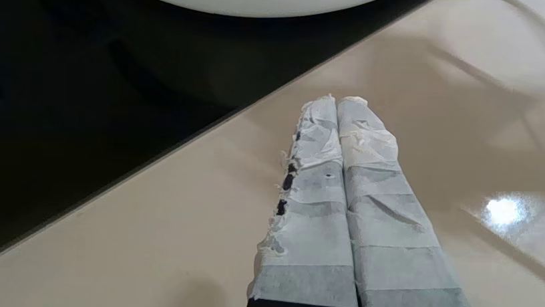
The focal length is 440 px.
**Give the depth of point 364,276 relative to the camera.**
Maybe 0.082 metres.

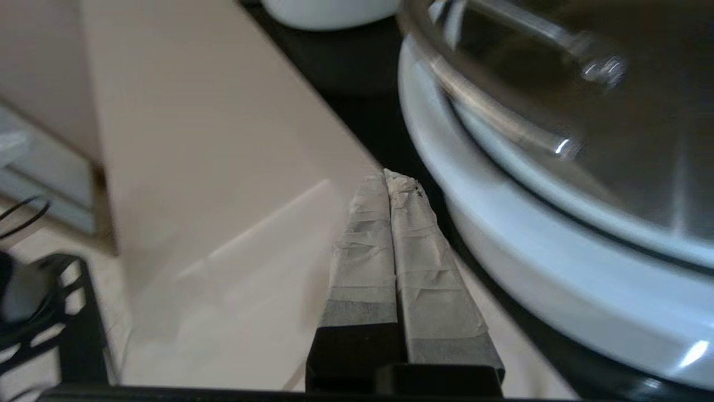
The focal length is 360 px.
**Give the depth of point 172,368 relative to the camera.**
Maybe 0.291 metres.

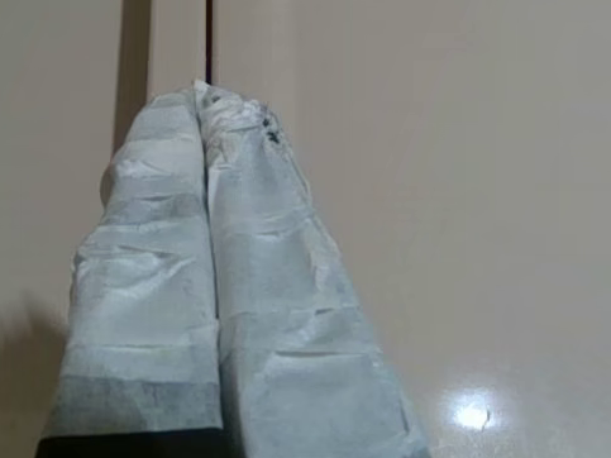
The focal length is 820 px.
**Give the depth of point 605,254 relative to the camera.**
Maybe 0.234 metres.

